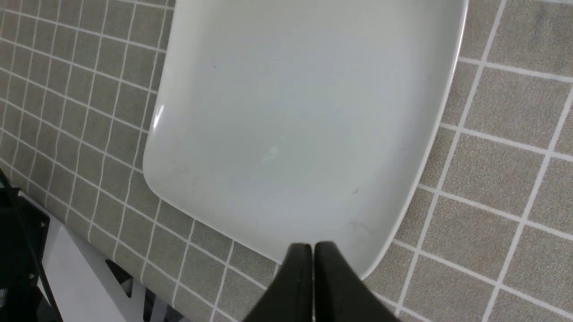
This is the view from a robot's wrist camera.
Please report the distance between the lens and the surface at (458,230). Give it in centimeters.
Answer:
24.9
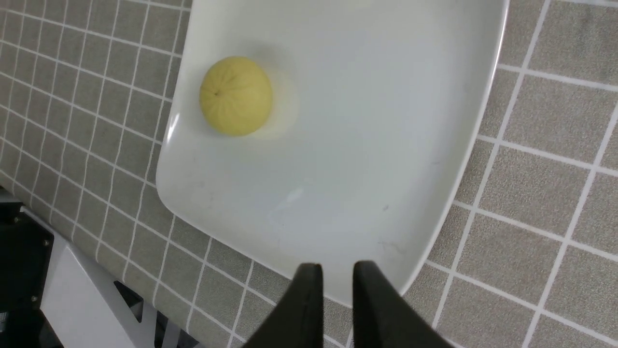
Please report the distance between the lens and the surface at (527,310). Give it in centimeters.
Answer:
24.0
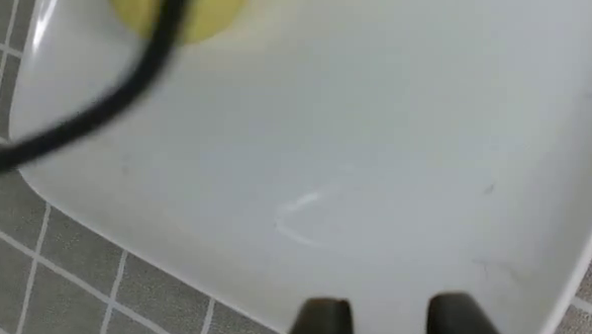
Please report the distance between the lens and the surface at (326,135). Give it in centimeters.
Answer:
31.4
